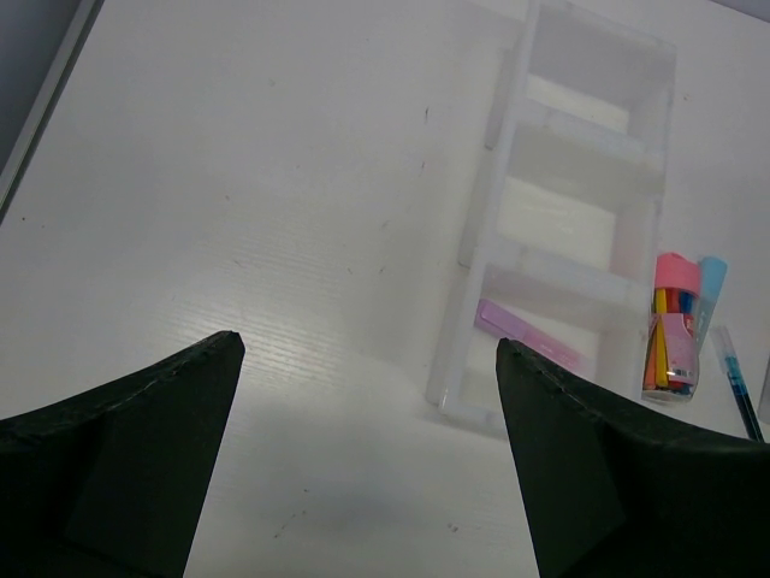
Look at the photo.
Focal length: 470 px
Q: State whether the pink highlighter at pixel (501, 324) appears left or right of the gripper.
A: Right.
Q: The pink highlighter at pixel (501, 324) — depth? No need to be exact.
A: 387 mm.
